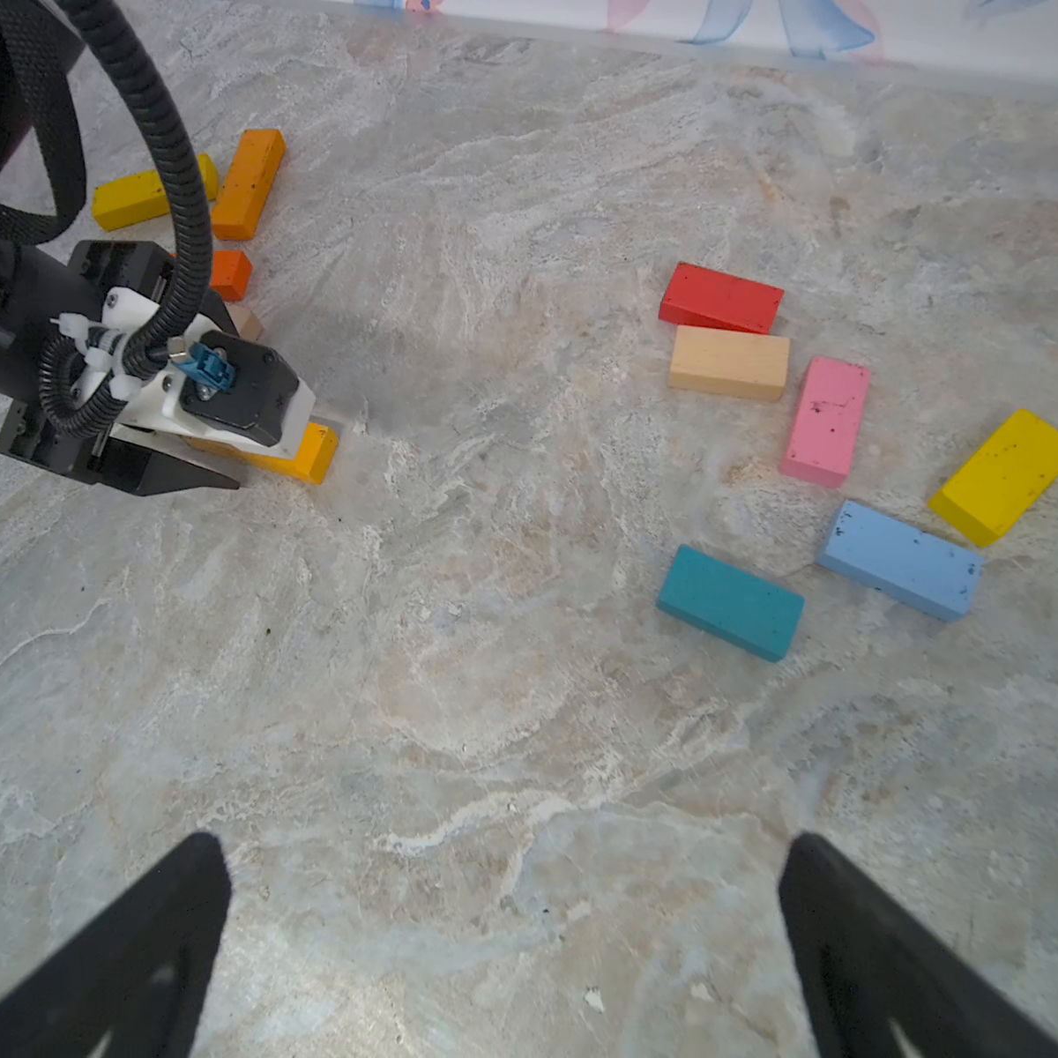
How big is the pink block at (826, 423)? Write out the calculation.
Actual span: about 6.4 cm
Edge pixels: (811, 481), (844, 362)
Span in the image = sqrt((844 - 811)^2 + (481 - 362)^2) = 123 px
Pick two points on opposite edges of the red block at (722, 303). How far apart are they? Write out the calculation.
Actual span: about 6.1 cm
Edge pixels: (667, 289), (774, 318)
Span in the image = sqrt((774 - 667)^2 + (318 - 289)^2) = 111 px
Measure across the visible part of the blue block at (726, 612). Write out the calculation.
Actual span: about 3.2 cm
Edge pixels: (717, 635), (745, 571)
Span in the image = sqrt((745 - 717)^2 + (635 - 571)^2) = 70 px
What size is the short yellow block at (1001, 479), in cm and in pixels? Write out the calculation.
Actual span: about 6.5 cm
Edge pixels: (957, 528), (1050, 426)
Span in the image = sqrt((1050 - 957)^2 + (528 - 426)^2) = 138 px
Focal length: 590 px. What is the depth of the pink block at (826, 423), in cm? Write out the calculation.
Depth = focal length * actual span / span in the image = 590 * 6.4 / 123 = 30.7 cm
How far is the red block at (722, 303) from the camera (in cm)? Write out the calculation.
Depth = focal length * actual span / span in the image = 590 * 6.1 / 111 = 32.4 cm
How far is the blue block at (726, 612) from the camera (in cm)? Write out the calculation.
Depth = focal length * actual span / span in the image = 590 * 3.2 / 70 = 27.0 cm
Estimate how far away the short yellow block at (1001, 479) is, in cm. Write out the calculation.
Depth = focal length * actual span / span in the image = 590 * 6.5 / 138 = 27.8 cm
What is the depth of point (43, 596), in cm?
34.5
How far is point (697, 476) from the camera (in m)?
0.314
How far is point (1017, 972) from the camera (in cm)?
22.7
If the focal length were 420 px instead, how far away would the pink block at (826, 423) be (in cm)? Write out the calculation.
Depth = focal length * actual span / span in the image = 420 * 6.4 / 123 = 21.9 cm
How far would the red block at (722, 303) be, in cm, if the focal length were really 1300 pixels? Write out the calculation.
Depth = focal length * actual span / span in the image = 1300 * 6.1 / 111 = 71.4 cm
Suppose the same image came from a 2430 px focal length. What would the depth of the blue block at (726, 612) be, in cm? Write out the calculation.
Depth = focal length * actual span / span in the image = 2430 * 3.2 / 70 = 111.1 cm
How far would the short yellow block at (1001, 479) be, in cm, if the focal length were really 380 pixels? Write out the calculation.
Depth = focal length * actual span / span in the image = 380 * 6.5 / 138 = 17.9 cm
